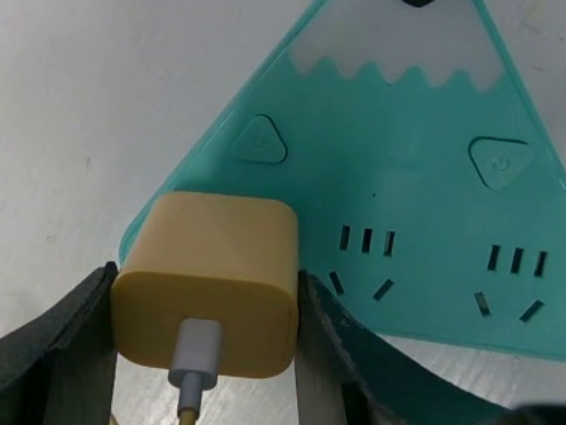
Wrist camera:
The depth at point (2, 197) is 21.4 centimeters.
Point (104, 229) lies at roughly 21.2 centimeters from the camera.
The distance from the camera to point (482, 356) is 20.4 centimeters.
Straight-line distance, point (104, 229) to point (482, 356): 14.0 centimeters.
The distance between the lens and point (93, 290) is 12.2 centimeters.
From the lens, point (132, 105) is about 20.9 centimeters away.
The real-world distance between point (2, 197) and point (407, 307) is approximately 15.1 centimeters.
